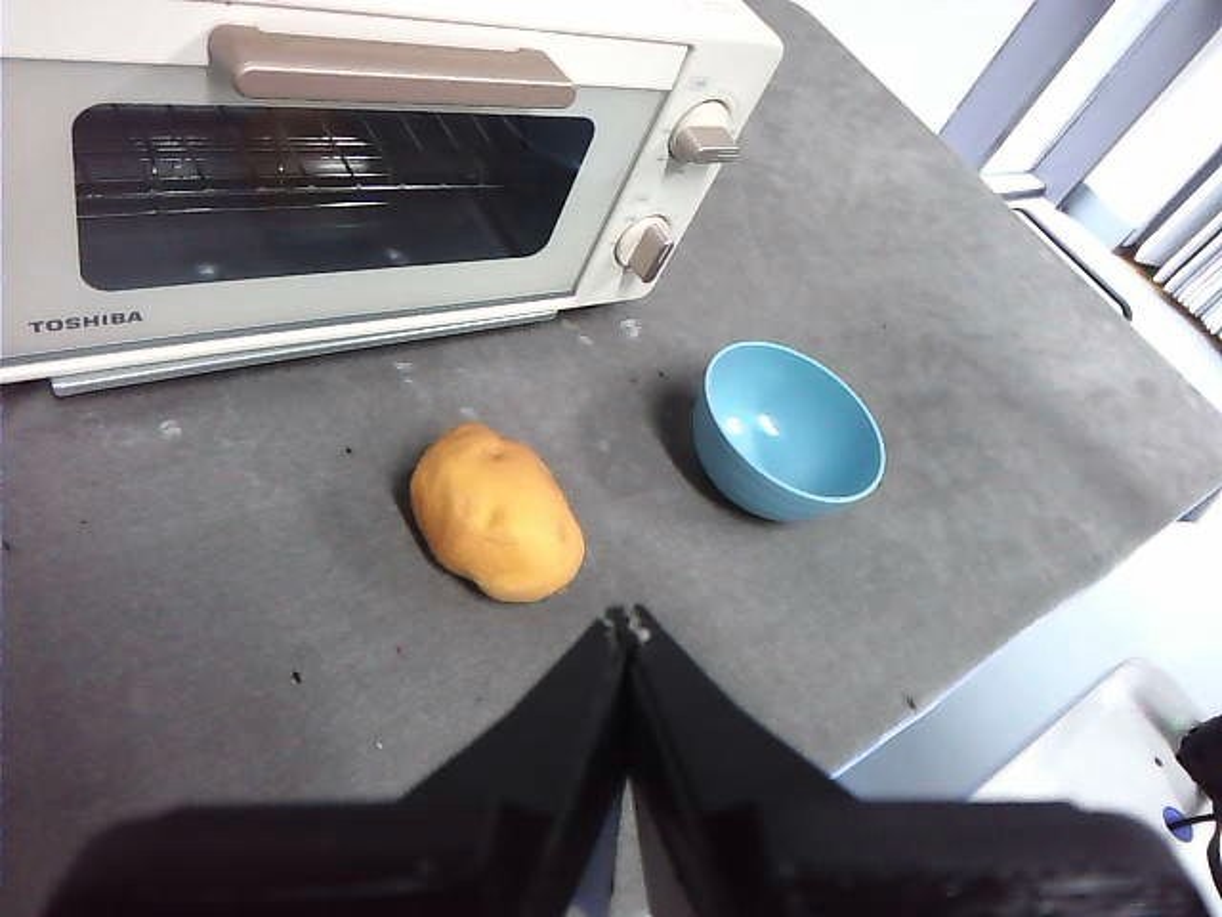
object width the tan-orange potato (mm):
68
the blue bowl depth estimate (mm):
562
